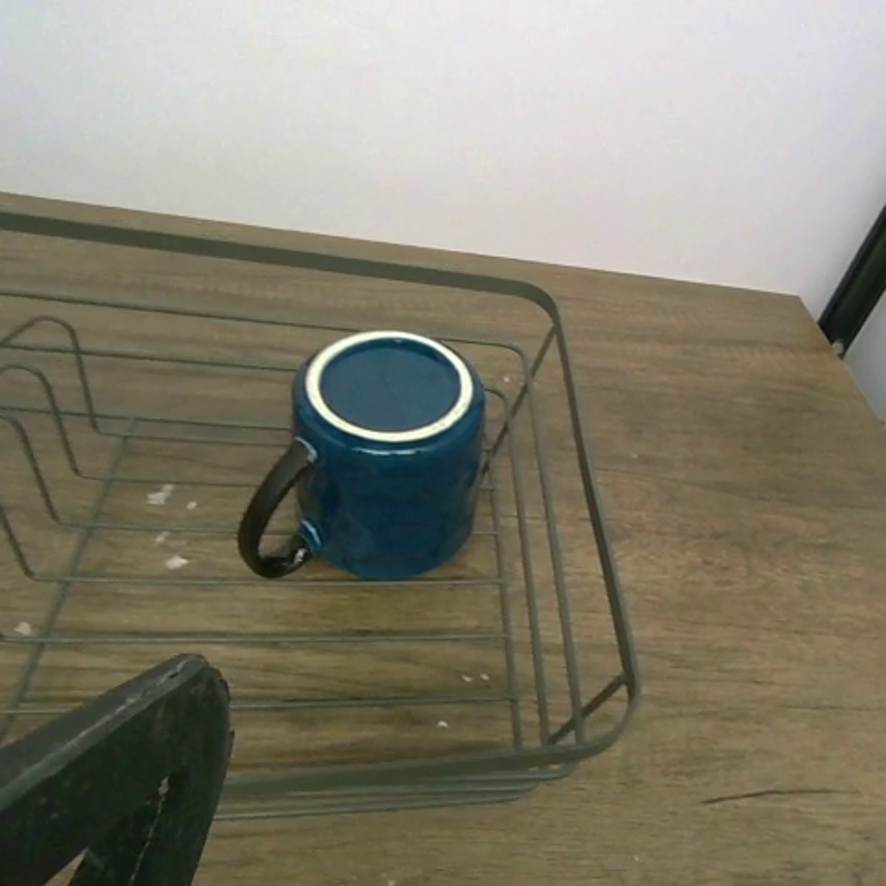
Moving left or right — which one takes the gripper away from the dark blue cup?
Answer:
right
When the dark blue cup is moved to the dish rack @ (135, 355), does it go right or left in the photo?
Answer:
left
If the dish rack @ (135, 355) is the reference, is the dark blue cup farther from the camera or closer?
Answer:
closer
